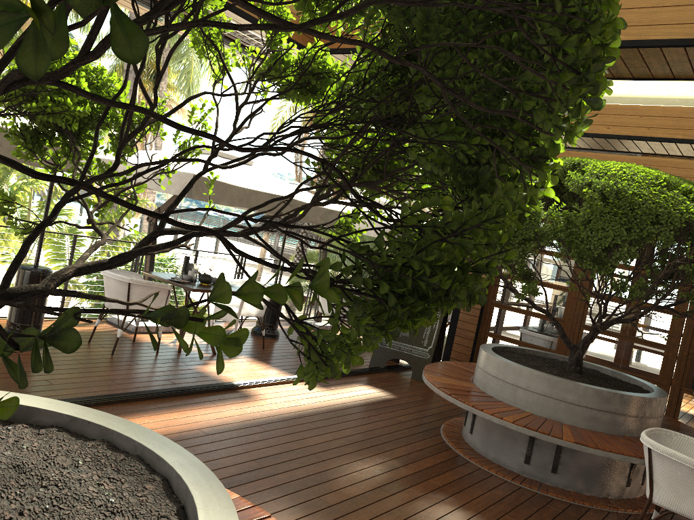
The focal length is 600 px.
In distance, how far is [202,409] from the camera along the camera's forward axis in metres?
4.85

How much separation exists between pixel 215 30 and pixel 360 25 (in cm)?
67

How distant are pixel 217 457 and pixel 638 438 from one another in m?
3.23

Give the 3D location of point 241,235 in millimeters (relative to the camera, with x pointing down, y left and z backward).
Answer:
(-39, 308, -1759)

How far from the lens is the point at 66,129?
91.8 inches

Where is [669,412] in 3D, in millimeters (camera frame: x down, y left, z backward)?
(2027, -3984, -7413)

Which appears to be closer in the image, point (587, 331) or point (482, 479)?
point (482, 479)

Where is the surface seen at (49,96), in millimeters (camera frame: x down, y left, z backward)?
(-597, 1169, -2358)

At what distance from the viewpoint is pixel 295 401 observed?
5589 millimetres

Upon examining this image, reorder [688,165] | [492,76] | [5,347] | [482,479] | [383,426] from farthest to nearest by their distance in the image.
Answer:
[688,165]
[383,426]
[482,479]
[492,76]
[5,347]

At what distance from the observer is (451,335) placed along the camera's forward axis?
29.9ft

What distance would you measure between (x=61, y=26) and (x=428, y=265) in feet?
2.29

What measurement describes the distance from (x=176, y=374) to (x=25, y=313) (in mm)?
1510

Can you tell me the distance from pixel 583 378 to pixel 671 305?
924mm

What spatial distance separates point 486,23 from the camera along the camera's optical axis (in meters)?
1.04

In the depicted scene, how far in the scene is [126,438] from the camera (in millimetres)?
1953

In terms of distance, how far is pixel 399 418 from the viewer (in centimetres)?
574

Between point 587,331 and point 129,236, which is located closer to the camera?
point 587,331

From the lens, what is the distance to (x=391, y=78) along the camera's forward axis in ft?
4.67

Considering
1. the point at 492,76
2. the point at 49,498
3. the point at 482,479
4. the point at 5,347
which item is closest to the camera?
the point at 5,347

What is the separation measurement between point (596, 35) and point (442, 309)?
17.0 inches

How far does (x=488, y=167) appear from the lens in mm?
1177

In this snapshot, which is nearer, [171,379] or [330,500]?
[330,500]
